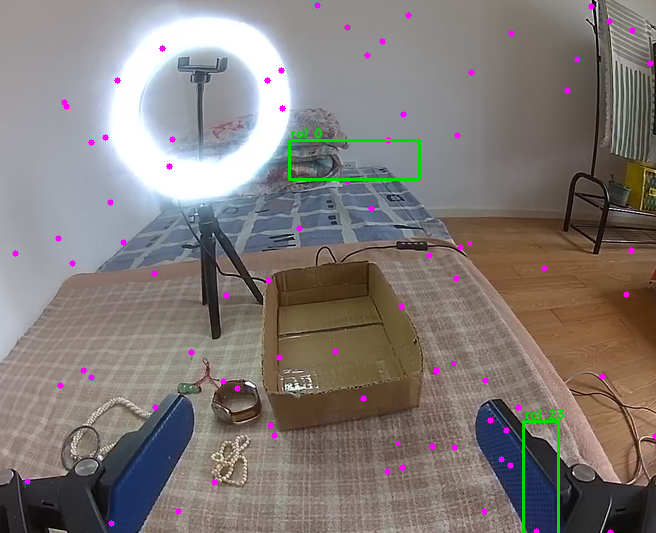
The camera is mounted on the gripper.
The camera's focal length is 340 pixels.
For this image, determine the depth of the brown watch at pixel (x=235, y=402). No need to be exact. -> 38 cm
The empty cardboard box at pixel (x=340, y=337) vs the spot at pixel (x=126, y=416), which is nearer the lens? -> The spot at pixel (x=126, y=416)
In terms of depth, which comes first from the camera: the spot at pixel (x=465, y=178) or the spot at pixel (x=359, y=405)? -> The spot at pixel (x=359, y=405)
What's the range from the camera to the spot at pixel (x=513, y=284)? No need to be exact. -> 120 cm
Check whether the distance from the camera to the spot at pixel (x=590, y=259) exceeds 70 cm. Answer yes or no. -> Yes
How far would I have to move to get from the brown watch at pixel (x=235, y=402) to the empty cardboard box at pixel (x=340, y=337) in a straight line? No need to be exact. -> 17 cm
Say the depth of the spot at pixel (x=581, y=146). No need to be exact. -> 165 cm
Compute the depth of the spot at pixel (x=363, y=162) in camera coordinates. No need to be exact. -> 176 cm
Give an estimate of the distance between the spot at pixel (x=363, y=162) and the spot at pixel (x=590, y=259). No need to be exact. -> 129 cm
